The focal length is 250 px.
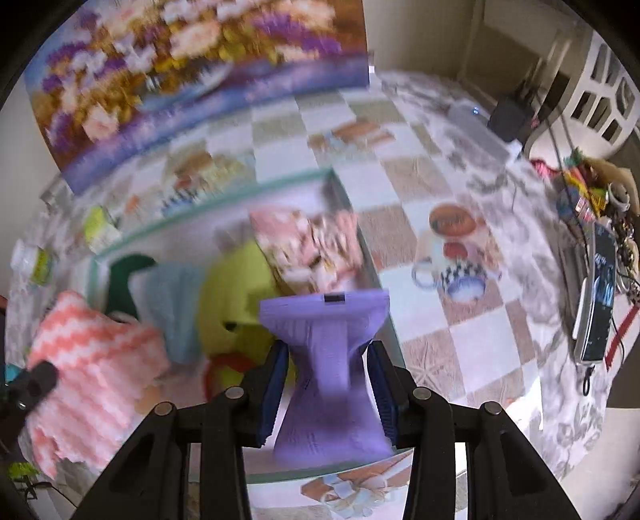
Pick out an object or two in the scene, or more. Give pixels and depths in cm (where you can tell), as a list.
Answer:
- purple packet [334, 360]
- yellow-green soft toy [236, 304]: 12.9 cm

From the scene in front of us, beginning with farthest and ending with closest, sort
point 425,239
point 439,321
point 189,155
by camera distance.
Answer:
1. point 189,155
2. point 425,239
3. point 439,321

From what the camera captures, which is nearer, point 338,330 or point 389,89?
point 338,330

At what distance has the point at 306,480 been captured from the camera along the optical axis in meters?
0.149

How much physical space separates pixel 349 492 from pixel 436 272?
20.2cm

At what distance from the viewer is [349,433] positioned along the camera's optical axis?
87mm

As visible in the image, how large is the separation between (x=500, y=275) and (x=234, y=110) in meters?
0.410

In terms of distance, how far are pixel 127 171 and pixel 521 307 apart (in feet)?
1.843

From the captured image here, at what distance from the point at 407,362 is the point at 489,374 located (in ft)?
0.264

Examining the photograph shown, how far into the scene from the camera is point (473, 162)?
241 millimetres

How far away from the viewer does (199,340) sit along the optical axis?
0.174 metres

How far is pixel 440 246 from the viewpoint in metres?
0.207

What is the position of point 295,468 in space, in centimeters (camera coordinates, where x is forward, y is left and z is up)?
(14.5, 2.2, -14.0)

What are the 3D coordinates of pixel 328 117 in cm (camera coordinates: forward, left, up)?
(26.8, -0.6, 21.5)

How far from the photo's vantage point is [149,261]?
18.1 centimetres

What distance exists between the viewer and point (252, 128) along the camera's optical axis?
0.270m

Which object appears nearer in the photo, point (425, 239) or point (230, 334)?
point (230, 334)

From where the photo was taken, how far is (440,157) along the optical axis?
0.242 metres
